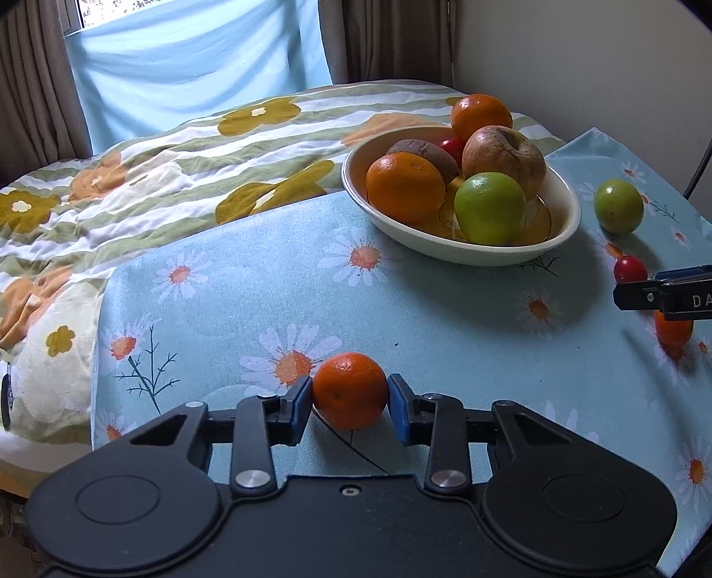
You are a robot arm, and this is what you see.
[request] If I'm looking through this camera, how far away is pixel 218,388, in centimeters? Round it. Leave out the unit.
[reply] 18
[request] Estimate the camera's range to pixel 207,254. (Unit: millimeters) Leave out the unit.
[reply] 251
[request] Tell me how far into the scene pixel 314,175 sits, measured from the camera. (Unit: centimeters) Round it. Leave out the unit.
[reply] 60
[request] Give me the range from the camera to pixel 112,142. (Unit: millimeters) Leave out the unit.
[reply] 1077
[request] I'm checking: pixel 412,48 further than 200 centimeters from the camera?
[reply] no
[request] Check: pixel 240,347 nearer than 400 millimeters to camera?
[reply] yes
